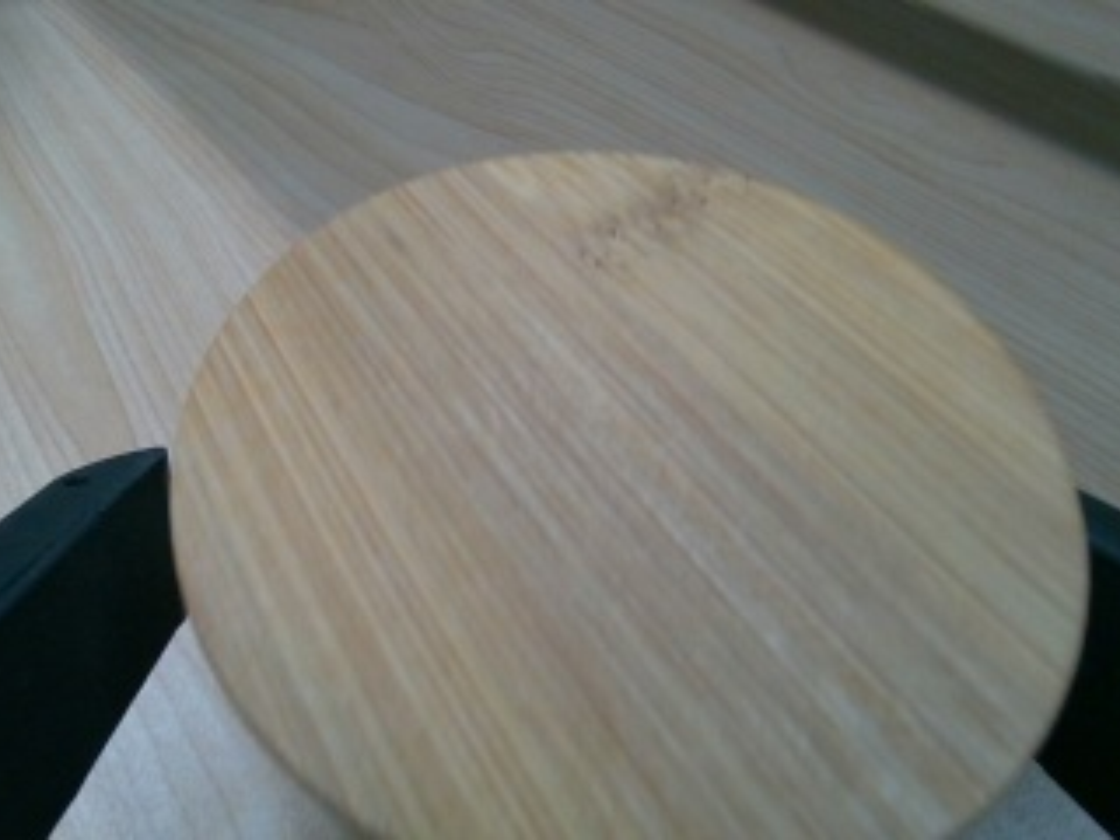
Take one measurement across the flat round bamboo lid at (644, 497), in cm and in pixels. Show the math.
Actual size ≈ 8.1 cm
Endpoints: (173, 497), (1076, 497)
Size in pixels = 1076 − 173 = 903 px
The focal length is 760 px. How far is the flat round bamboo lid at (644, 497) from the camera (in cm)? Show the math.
Depth = focal length × actual size / size in pixels = 760 × 8.1 / 903 = 6.8 cm
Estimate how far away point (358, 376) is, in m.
0.078
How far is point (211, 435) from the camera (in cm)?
7.5
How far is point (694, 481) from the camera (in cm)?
6.8
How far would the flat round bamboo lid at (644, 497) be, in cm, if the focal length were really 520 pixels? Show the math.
Depth = focal length × actual size / size in pixels = 520 × 8.1 / 903 = 4.7 cm
